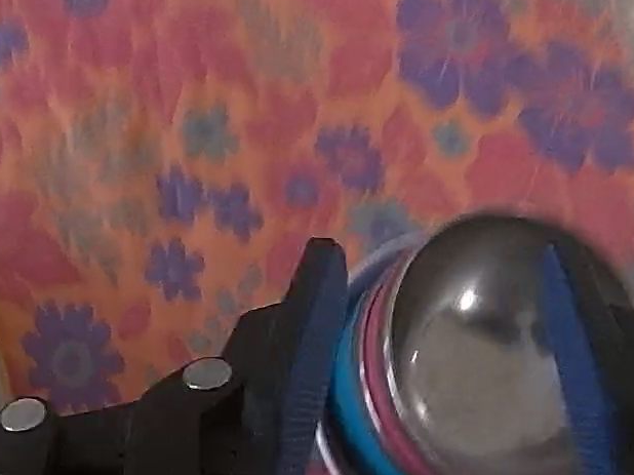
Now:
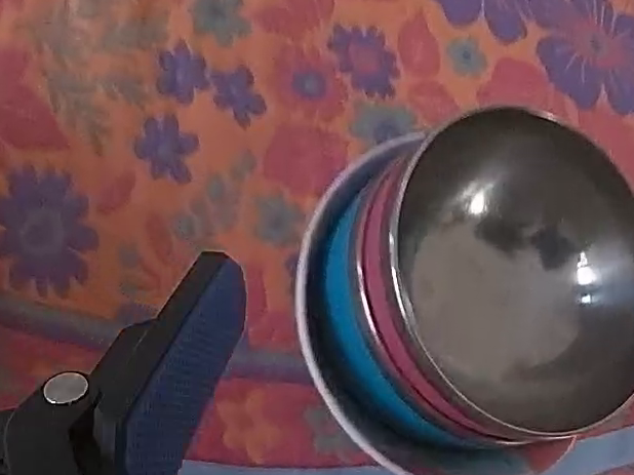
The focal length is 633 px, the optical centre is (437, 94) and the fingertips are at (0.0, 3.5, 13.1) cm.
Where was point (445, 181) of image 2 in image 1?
[434, 288]
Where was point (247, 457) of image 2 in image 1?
out of view
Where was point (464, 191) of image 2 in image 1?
[451, 294]
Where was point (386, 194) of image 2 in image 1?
[379, 305]
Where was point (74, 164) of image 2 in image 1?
[92, 296]
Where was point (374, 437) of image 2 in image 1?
out of view
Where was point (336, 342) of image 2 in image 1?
[350, 446]
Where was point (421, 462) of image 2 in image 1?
out of view
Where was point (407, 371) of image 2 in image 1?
[417, 462]
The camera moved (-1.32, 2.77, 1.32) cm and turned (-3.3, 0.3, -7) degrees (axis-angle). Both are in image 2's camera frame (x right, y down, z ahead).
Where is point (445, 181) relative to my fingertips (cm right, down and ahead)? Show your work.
Same point in image 1: (434, 288)
Lens distortion: too large to triangulate
Estimated depth ≈ 21.6 cm
Right of the camera = (x - centre x) × depth / focal length = (445 - 437) × 21.6 / 633 = 0.3 cm
Down from the camera = (y - centre y) × depth / focal length = (181 - 94) × 21.6 / 633 = 3.0 cm
Offset = (right, down, depth) - fingertips = (0.3, 3.0, 21.6) - (0.0, 3.5, 13.1) = (0.3, -0.5, 8.5) cm
If I closed now, would that point be between the fingertips? no
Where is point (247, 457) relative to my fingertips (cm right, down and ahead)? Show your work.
Same point in image 1: out of view, so can't triangulate
Estimated depth ≈ 21.4 cm
Right of the camera ≈ -7.6 cm
Down from the camera ≈ 14.5 cm
Offset = (right, down, depth) - fingertips = (-7.6, 14.5, 21.4) - (0.0, 3.5, 13.1) = (-7.6, 11.0, 8.3) cm
If I closed now, would that point be between the fingertips? no
